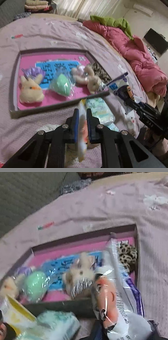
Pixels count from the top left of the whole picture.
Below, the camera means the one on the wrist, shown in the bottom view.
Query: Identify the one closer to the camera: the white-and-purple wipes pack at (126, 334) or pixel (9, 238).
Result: The white-and-purple wipes pack at (126, 334)
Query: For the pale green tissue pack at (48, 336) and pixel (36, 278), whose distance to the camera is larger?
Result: Pixel (36, 278)
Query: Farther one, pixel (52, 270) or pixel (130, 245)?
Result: Pixel (52, 270)
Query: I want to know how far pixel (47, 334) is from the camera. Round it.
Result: 15 cm
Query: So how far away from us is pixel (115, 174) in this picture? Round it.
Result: 169 cm
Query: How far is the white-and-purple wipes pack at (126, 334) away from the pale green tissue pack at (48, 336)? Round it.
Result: 9 cm
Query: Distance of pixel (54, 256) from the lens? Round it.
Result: 40 cm
